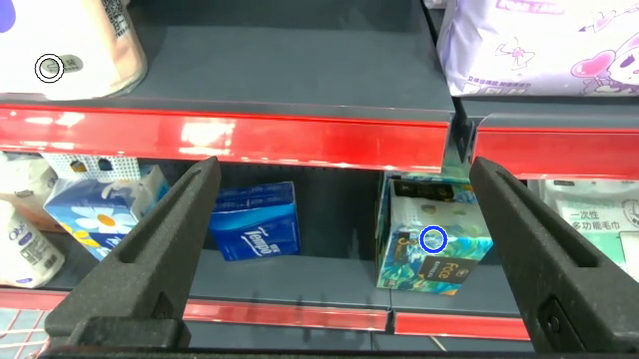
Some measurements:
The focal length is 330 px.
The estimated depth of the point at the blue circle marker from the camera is 44.3 cm.
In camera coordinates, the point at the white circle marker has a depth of 23.8 cm.
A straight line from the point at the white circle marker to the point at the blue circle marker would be 44.3 cm long.
